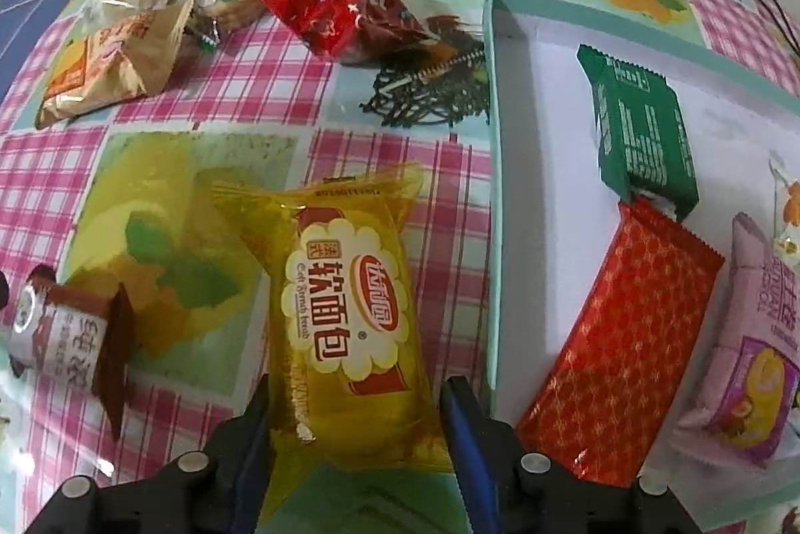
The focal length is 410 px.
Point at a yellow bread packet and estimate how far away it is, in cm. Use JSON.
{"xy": [350, 385], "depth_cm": 9.5}
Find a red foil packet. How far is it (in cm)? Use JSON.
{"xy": [338, 7], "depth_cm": 13.2}
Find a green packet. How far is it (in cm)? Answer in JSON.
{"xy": [645, 154], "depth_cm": 12.6}
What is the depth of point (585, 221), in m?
0.15
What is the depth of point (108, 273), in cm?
16.5
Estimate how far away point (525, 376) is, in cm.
13.6
